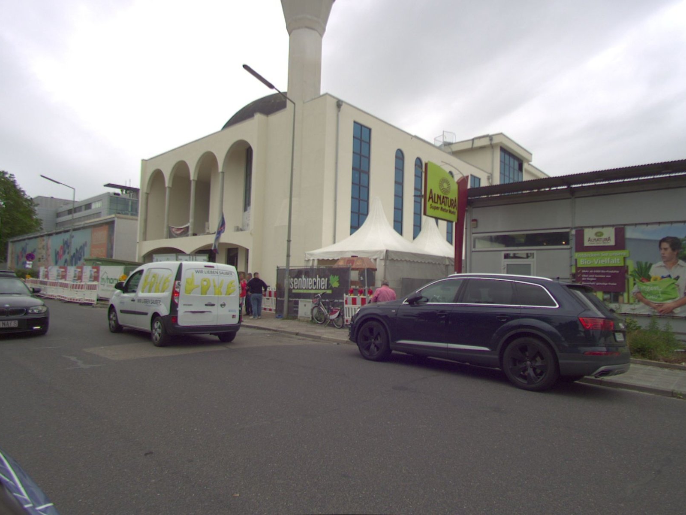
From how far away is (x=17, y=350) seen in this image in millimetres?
8073

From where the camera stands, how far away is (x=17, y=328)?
9.51 m

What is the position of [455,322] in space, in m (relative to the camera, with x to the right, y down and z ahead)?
(1.82, 1.03, 6.92)

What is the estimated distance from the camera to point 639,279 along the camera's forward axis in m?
13.1

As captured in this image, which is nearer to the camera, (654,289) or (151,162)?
(654,289)

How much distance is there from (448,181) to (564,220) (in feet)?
14.2

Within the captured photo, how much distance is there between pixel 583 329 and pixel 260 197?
77.7ft

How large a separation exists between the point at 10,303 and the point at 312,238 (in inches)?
626

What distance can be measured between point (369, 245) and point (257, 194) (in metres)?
10.8

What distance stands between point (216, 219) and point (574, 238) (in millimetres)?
26491

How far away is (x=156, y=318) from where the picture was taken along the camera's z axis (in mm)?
8899

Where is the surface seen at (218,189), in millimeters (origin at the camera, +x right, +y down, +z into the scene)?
(-9800, -5163, 33825)

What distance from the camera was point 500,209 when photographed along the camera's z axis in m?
16.2

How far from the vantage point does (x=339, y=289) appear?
49.8ft

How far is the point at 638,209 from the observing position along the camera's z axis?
1326 cm

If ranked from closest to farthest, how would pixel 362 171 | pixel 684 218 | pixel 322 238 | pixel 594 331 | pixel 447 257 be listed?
pixel 594 331
pixel 684 218
pixel 447 257
pixel 322 238
pixel 362 171

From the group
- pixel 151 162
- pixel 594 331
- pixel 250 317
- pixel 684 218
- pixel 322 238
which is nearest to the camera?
pixel 594 331

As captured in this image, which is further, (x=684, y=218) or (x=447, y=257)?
(x=447, y=257)

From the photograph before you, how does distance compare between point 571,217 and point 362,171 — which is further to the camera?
point 362,171

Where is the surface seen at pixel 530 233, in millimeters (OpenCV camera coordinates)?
(6788, -837, 15435)

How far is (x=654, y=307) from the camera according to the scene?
503 inches

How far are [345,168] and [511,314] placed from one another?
1993 centimetres

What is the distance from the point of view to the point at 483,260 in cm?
1659
